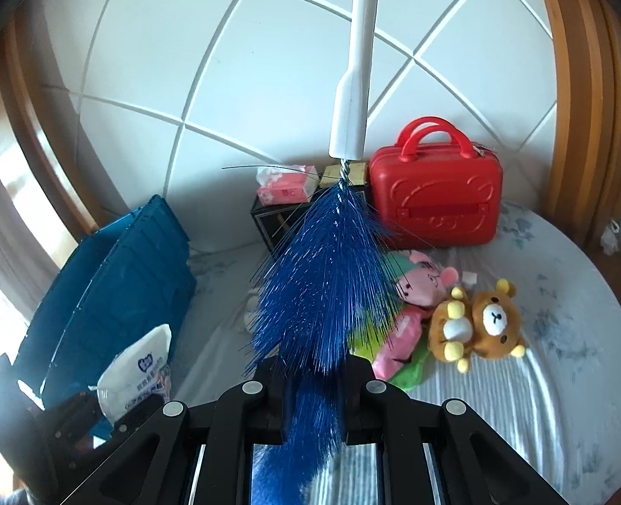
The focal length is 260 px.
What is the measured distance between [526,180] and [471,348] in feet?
2.13

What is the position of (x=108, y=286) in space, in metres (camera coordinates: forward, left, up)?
(0.386, 0.386, -0.057)

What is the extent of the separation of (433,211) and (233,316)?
1.726ft

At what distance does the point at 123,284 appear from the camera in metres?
0.42

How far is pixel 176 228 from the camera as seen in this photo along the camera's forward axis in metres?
0.64

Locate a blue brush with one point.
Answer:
(319, 275)

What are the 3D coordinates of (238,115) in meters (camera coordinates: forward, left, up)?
(0.575, 0.181, 0.344)

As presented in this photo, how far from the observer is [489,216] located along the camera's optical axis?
0.48 m

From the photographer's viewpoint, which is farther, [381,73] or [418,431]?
[381,73]

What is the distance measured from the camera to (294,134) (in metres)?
0.61

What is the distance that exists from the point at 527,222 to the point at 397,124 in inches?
18.17

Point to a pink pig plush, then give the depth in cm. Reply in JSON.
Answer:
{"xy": [424, 283], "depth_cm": 40.1}

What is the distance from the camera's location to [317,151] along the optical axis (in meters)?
0.64

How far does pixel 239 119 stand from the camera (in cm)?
58.0

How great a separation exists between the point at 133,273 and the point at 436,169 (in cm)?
65.0

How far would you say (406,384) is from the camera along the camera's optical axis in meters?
0.38

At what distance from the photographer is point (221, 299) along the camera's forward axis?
2.224ft

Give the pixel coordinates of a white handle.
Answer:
(353, 83)

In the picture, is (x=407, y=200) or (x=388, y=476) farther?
(x=407, y=200)

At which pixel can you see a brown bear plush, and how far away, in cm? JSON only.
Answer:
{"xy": [484, 322], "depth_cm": 33.2}

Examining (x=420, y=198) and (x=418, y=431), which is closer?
(x=418, y=431)
